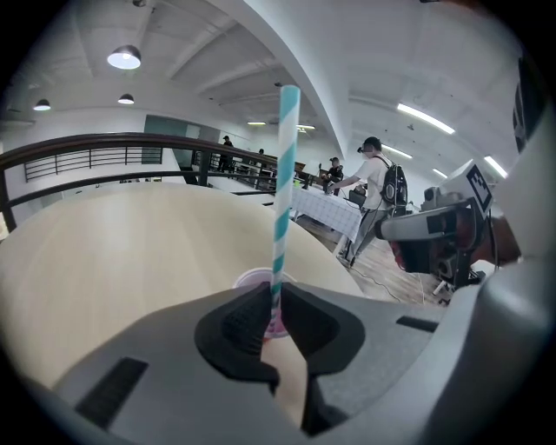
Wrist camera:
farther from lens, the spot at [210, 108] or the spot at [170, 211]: The spot at [210, 108]
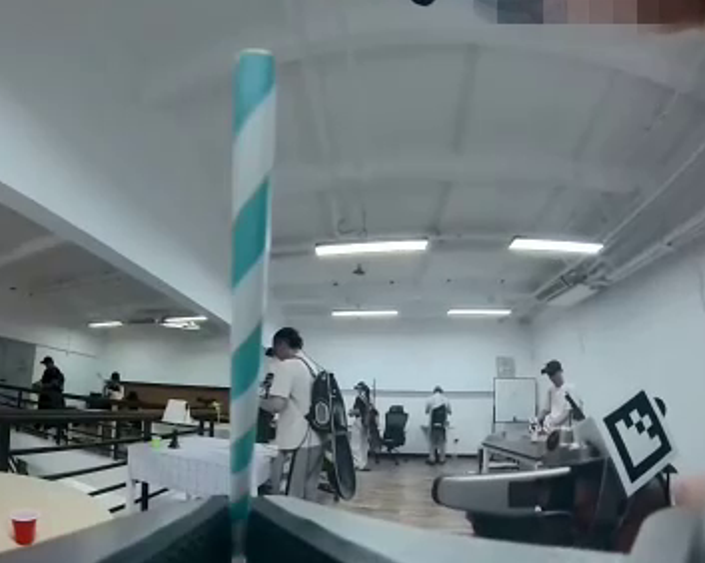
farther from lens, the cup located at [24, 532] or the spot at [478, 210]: The spot at [478, 210]
